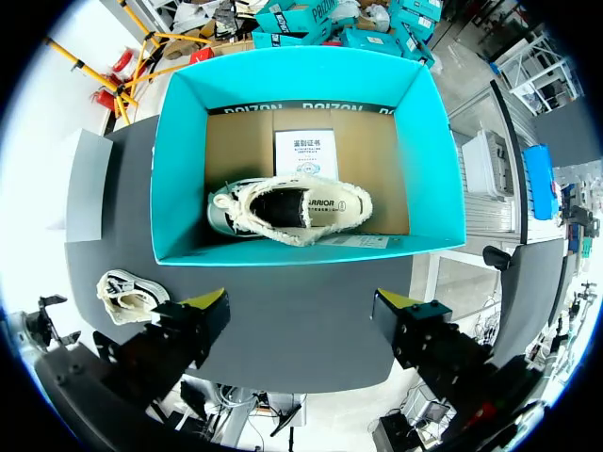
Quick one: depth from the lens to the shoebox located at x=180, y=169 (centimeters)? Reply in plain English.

The depth of the shoebox located at x=180, y=169 is 25.3 centimeters.

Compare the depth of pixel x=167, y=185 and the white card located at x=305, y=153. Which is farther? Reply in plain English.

Between pixel x=167, y=185 and the white card located at x=305, y=153, the greater distance from the camera belongs to the white card located at x=305, y=153.

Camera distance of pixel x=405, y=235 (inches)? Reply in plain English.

Pixel x=405, y=235 lies at roughly 12.7 inches from the camera.

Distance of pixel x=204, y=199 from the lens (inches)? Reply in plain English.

The range from the camera to pixel x=204, y=199 is 13.4 inches.

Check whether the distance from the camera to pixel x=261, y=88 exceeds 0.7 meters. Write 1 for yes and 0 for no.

0

